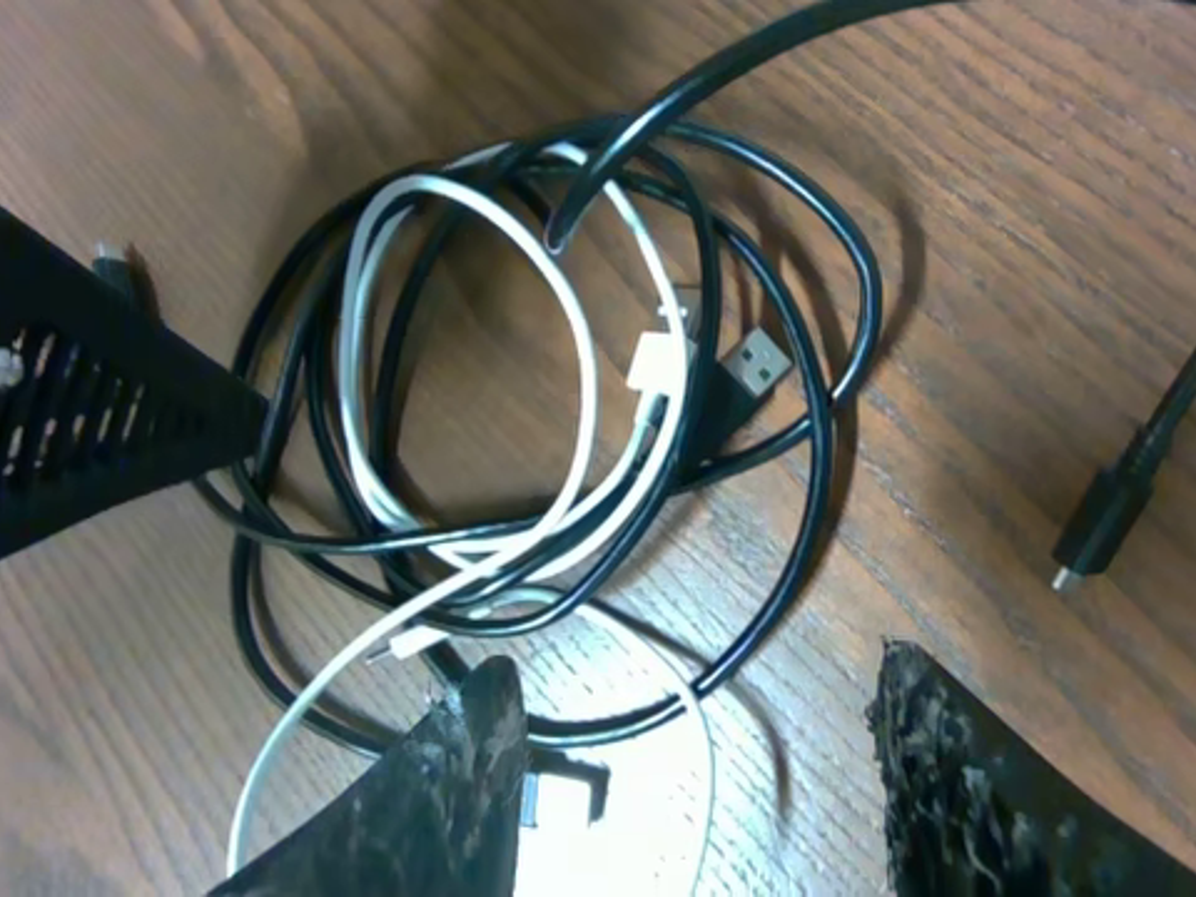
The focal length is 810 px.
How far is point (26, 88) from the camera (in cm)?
28.1
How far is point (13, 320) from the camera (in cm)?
12.5
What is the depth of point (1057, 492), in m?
0.171
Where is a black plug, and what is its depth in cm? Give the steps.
Position in the image: (1112, 507)
Edge pixels: (1059, 589), (1148, 447)
Apparent size = √((1148 − 1059)² + (589 − 447)²) = 168 px
Physical size ≈ 3.4 cm
Depth = focal length × physical size / apparent size = 810 × 3.4 / 168 = 16.4 cm
